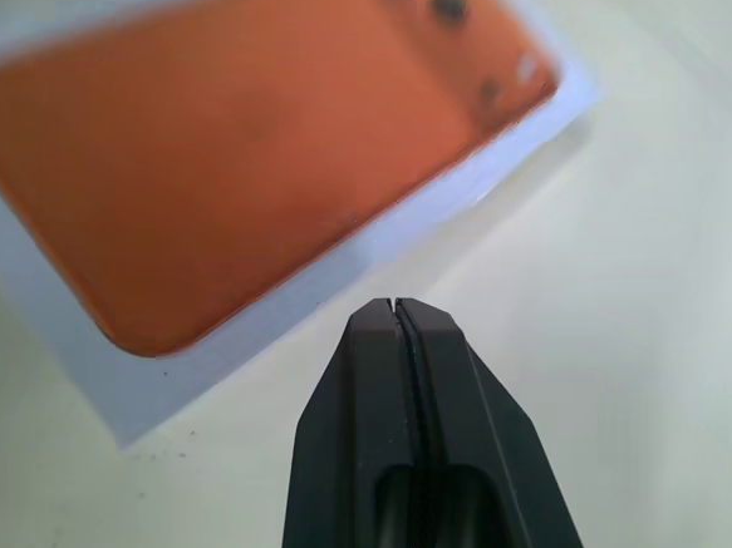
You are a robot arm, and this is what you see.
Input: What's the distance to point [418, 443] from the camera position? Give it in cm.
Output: 6.4 cm
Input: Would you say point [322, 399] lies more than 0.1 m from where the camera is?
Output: No
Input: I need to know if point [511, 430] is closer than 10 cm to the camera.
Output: Yes
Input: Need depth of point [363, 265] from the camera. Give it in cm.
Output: 13.7 cm
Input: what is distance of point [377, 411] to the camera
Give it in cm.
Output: 6.4 cm
